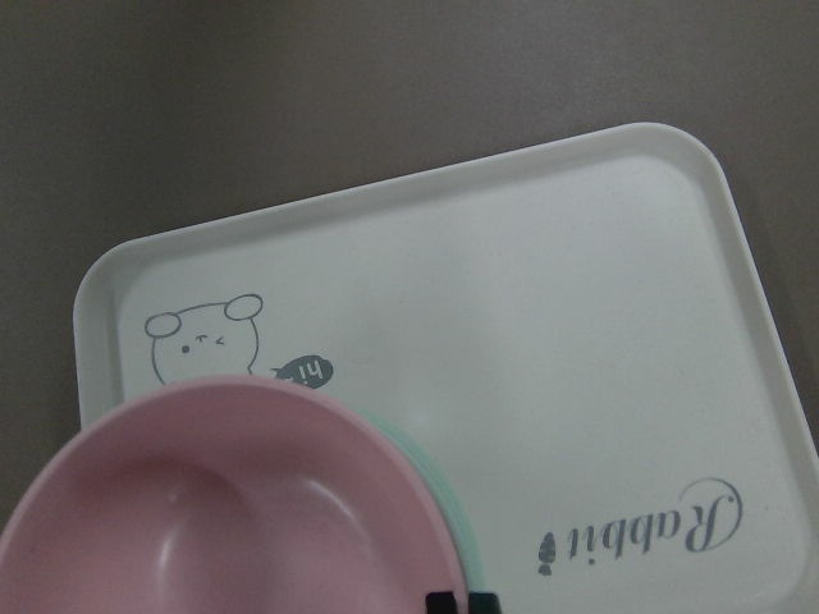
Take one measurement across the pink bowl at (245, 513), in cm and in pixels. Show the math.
Actual span ≈ 12.7 cm
Edges: (24, 495), (430, 495)
Apparent span = 430 - 24 = 406 px
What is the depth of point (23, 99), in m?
0.327
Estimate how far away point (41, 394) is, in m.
0.291
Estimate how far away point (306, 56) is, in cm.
31.0
